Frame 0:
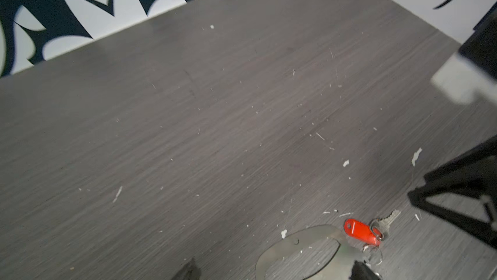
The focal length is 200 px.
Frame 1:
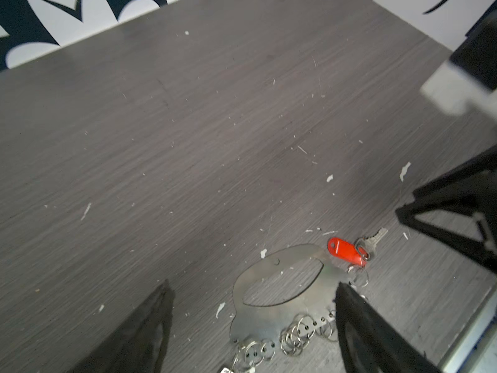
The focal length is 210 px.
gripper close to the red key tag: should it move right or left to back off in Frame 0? Left
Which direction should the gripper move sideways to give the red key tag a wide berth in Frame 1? Left
